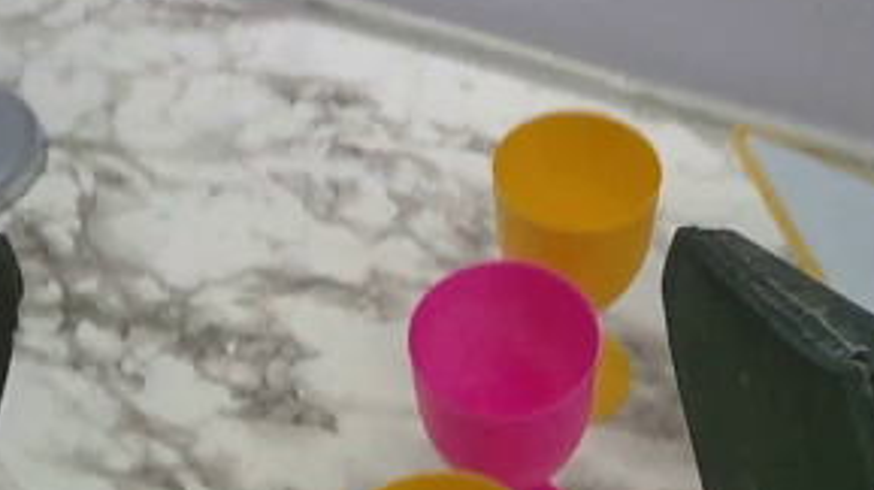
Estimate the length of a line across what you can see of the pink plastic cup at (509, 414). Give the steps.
Real size ≈ 6.9 cm
Opposite edges: (419, 405), (584, 423)
Apparent size = √((584 − 419)² + (423 − 405)²) = 166 px
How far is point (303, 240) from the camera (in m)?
0.78
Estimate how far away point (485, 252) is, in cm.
76.6
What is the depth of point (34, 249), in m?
0.79
